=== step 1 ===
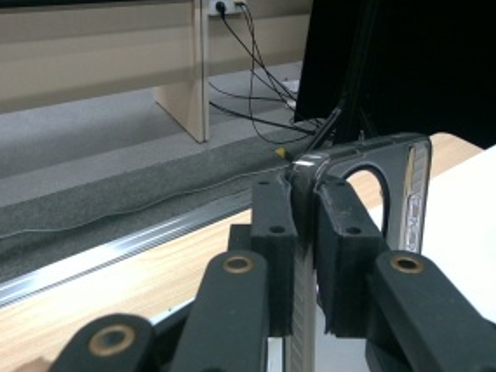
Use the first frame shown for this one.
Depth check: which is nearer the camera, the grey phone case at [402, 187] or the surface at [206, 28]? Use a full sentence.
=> Measured from the camera, the closer of the grey phone case at [402, 187] and the surface at [206, 28] is the grey phone case at [402, 187].
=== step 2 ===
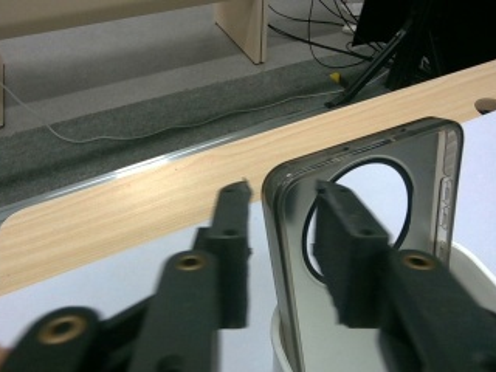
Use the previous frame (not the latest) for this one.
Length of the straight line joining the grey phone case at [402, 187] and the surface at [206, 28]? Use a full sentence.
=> The direct distance between the grey phone case at [402, 187] and the surface at [206, 28] works out to 5.0 ft.
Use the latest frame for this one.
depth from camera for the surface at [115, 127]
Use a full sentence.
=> The distance from the camera to the surface at [115, 127] is 4.6 ft.
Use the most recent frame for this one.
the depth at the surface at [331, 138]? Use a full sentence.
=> Relative to the camera, the surface at [331, 138] sits at a depth of 1.2 ft.
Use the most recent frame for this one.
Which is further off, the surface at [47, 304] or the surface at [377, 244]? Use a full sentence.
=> Of the surface at [47, 304] and the surface at [377, 244], the one sitting further away is the surface at [47, 304].
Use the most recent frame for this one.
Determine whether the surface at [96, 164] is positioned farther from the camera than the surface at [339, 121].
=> yes
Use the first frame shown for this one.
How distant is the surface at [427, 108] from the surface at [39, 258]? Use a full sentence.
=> The distance separating the surface at [39, 258] and the surface at [427, 108] is roughly 4.7 ft.
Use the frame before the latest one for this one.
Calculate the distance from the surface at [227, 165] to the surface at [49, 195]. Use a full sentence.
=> The estimated distance from the surface at [49, 195] to the surface at [227, 165] is 2.4 ft.
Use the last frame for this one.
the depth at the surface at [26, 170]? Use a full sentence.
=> Looking through the camera, the surface at [26, 170] is about 4.2 ft away.
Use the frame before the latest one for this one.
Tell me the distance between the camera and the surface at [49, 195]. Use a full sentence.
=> In camera coordinates, the surface at [49, 195] has a depth of 5.0 ft.
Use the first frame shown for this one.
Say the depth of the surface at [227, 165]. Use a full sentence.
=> The range from the camera to the surface at [227, 165] is 5.7 ft.
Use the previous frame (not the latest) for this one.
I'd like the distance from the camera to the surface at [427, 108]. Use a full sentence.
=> The camera is separated from the surface at [427, 108] by 4.3 ft.
